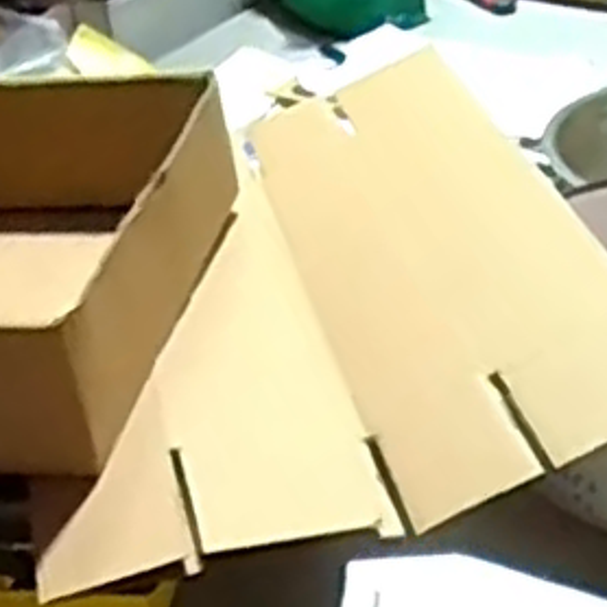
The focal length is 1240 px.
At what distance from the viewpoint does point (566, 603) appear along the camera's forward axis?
531 millimetres

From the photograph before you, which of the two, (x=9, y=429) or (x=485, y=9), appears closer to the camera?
(x=9, y=429)

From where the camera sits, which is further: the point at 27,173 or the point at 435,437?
the point at 27,173

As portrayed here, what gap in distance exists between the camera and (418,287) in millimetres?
806

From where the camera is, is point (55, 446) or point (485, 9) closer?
point (55, 446)

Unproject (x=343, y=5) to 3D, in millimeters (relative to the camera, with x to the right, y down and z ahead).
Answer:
(47, -346, 1424)

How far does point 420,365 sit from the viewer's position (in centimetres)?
75.8

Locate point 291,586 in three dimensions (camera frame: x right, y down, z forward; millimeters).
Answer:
(-7, 161, 710)

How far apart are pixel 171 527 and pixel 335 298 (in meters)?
0.280

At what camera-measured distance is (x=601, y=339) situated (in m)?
0.675

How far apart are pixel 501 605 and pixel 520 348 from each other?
0.217 metres

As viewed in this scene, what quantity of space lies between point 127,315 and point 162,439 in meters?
0.071

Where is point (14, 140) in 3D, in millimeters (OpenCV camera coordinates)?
(-203, -115, 868)

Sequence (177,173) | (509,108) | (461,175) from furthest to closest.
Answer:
1. (509,108)
2. (461,175)
3. (177,173)

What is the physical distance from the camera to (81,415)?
2.147ft

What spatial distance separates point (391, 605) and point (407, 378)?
0.274m

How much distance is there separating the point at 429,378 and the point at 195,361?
0.458ft

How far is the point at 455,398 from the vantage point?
714 millimetres

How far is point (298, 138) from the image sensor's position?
39.77 inches

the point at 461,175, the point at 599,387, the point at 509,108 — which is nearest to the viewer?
the point at 599,387

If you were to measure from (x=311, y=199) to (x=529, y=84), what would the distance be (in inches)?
22.49

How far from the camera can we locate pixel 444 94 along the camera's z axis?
2.967ft

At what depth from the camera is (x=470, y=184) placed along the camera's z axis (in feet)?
2.701
